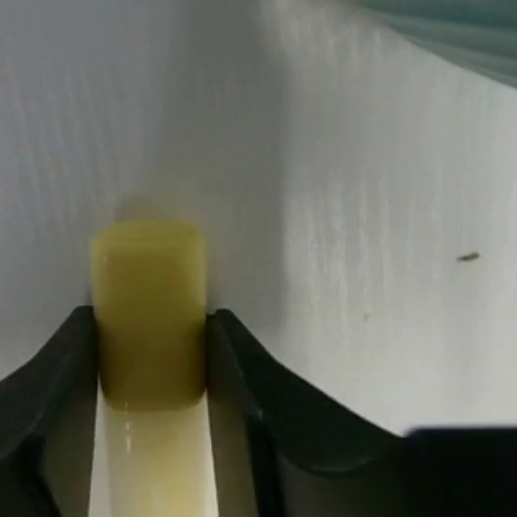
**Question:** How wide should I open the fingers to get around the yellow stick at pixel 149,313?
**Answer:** roughly 2.2 centimeters

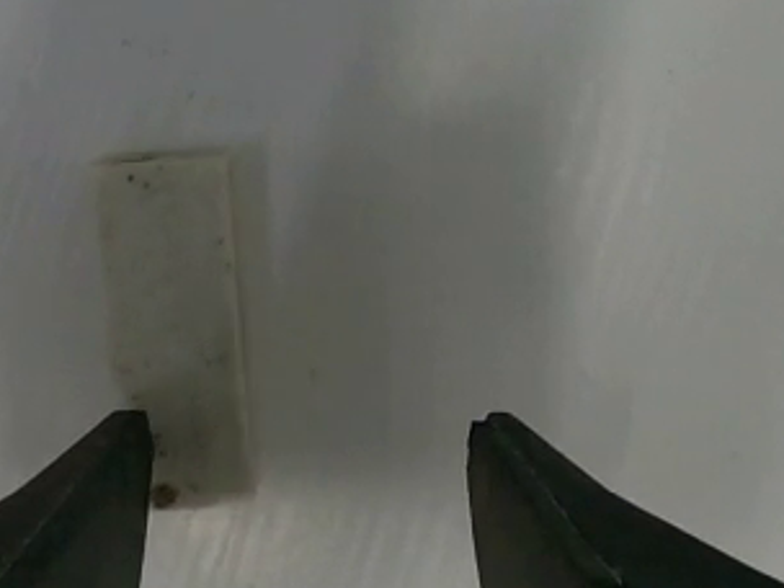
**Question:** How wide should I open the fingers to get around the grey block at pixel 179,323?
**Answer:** roughly 2.0 centimeters

